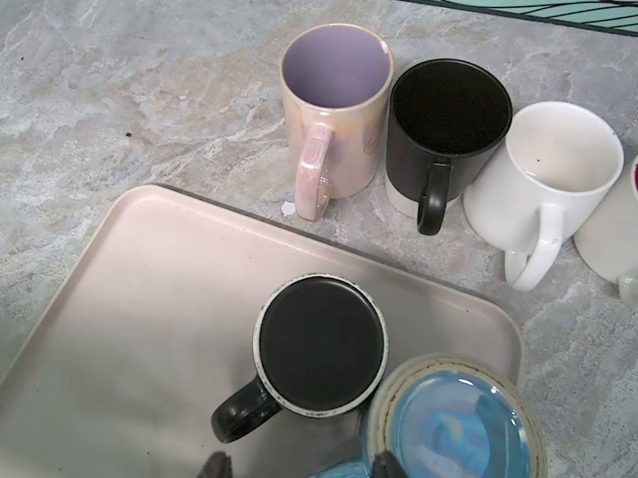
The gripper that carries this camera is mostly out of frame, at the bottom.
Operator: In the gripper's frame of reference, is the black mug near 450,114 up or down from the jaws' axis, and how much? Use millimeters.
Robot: The up/down move of the end effector in its own frame that lines it up with the black mug near 450,114 is 36 millimeters up.
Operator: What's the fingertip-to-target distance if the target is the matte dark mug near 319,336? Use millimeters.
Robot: The gap is 140 millimeters.
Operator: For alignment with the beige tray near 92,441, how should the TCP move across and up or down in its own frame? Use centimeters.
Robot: The gripper should go 15.8 centimeters left and 17.0 centimeters down.
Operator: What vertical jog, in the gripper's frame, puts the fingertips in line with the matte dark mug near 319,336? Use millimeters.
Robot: It's 59 millimeters down in the gripper's frame.
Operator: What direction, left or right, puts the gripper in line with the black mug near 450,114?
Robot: From what I can see, right.
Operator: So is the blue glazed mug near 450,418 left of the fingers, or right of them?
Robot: I'd say right.
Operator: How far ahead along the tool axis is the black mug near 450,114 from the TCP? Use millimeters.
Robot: About 289 millimeters, forward only.
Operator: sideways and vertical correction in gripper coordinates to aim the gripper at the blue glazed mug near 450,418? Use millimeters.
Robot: You'd move 77 millimeters right and 67 millimeters down.
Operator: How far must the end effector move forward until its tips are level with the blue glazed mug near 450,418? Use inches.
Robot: Approx. 3.0 inches.
